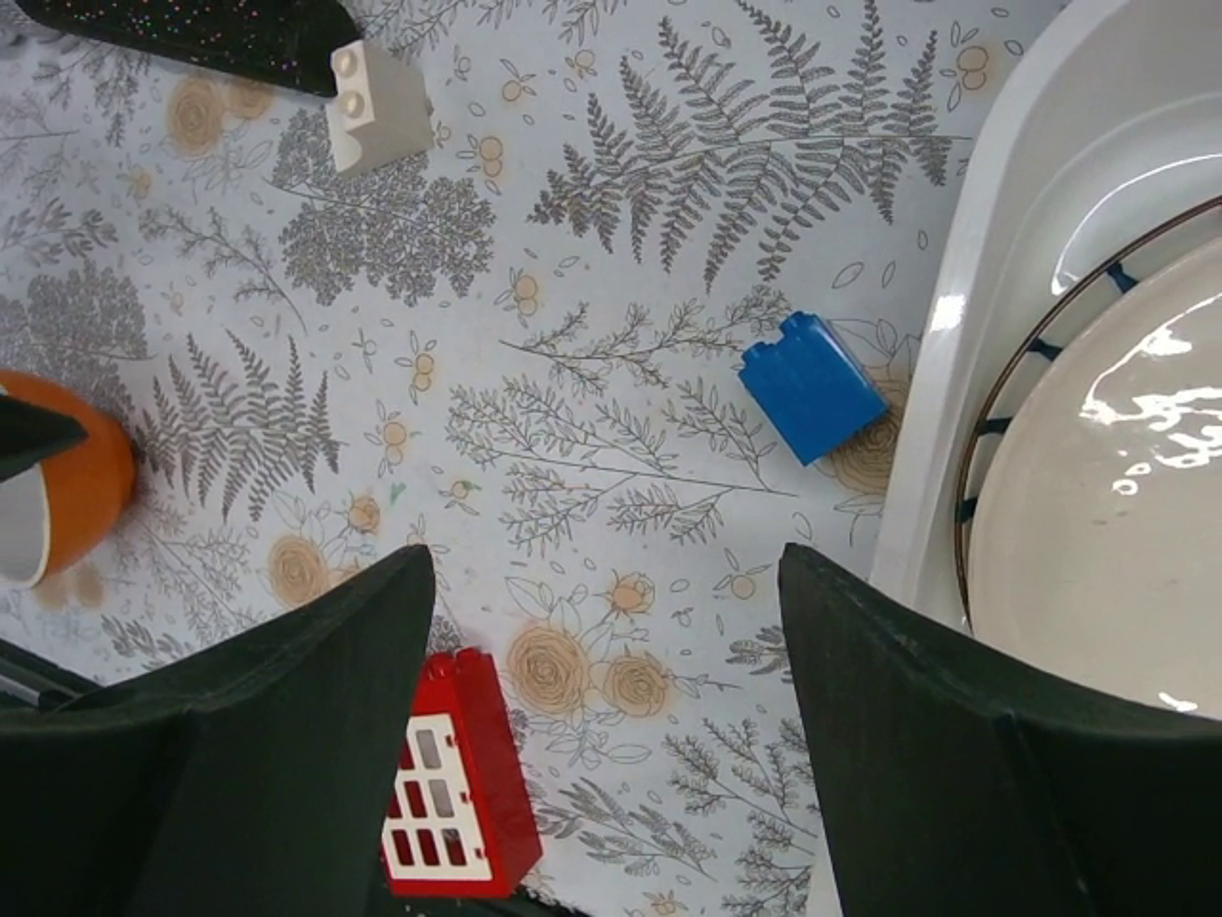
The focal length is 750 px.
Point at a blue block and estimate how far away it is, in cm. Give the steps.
Location: (808, 383)
Endpoints: (778, 343), (849, 438)
Size in the image = √((849 - 778)² + (438 - 343)²) = 119 px
Actual size ≈ 3.8 cm
Distance = focal length × actual size / size in the image = 750 × 3.8 / 119 = 23.9 cm
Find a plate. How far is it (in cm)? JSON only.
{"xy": [1096, 545], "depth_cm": 21.7}
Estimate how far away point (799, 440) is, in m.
0.24
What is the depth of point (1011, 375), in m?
0.22
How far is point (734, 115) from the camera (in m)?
0.27
